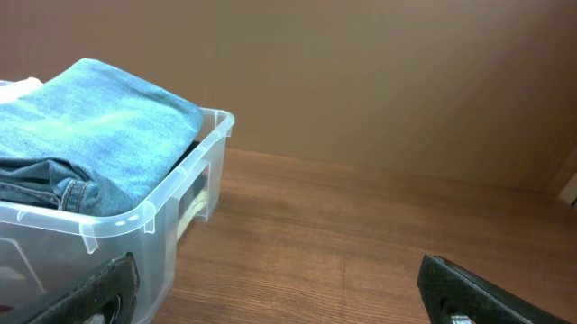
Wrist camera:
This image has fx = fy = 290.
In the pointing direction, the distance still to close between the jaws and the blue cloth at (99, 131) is 21.4 cm.
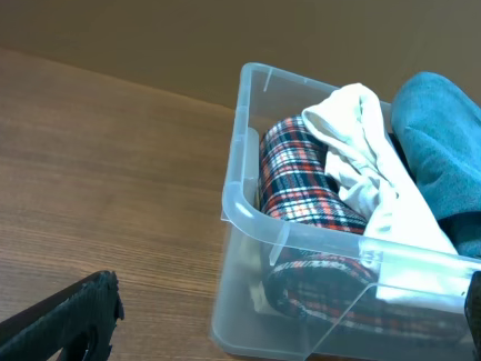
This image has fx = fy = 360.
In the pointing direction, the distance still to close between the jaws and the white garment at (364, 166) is 20.1 cm.
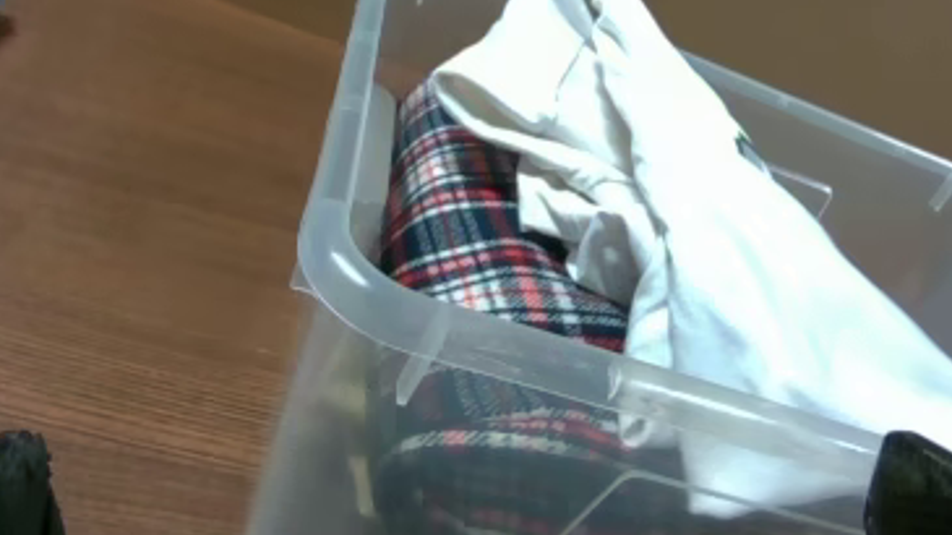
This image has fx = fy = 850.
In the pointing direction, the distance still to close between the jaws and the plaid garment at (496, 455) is 8.5 cm.
